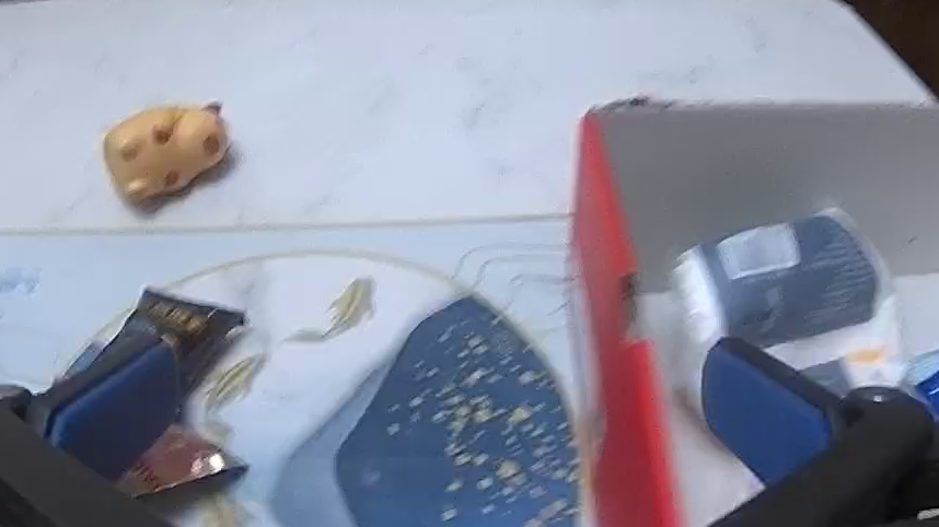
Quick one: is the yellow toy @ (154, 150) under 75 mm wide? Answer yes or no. Yes
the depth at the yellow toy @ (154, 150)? About 439 mm
